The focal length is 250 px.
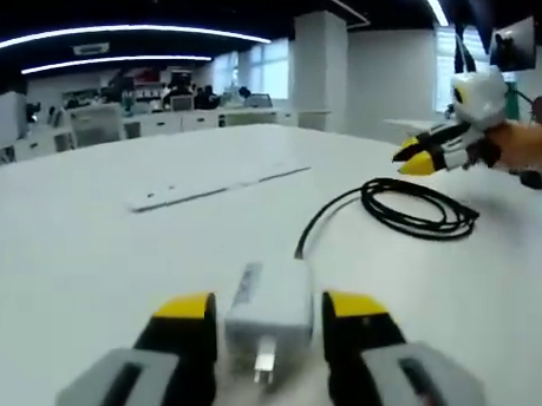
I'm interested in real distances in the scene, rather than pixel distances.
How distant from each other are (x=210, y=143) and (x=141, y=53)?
5.927m

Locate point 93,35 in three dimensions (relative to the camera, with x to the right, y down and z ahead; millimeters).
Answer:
(-3689, -3338, 3270)

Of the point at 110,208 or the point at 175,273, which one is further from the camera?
the point at 110,208

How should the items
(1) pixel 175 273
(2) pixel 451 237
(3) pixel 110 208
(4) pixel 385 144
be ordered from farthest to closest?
(4) pixel 385 144 > (3) pixel 110 208 > (2) pixel 451 237 > (1) pixel 175 273

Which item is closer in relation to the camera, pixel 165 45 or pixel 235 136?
pixel 235 136

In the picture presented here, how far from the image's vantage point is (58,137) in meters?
1.368

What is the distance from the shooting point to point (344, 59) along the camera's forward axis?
3905mm

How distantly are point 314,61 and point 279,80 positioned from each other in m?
1.547

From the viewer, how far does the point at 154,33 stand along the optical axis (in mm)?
4051

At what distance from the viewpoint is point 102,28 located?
283.8 cm

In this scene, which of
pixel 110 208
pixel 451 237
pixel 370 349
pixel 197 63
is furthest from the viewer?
pixel 197 63

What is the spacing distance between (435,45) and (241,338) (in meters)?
5.150

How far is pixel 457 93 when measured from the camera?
240 mm

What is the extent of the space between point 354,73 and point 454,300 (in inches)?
203.24

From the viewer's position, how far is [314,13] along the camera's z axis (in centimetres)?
343.3

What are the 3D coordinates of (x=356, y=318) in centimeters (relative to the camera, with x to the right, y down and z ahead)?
(3.2, 4.5, 8.4)

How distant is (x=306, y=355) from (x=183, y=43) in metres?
6.582

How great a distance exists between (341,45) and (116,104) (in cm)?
403.7

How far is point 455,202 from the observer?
260 millimetres

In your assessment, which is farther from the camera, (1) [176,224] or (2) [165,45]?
(2) [165,45]

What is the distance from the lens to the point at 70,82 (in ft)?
13.643

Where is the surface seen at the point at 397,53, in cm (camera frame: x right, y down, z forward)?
(241.2, -273.0, 361.4)

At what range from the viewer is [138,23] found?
10.375 ft
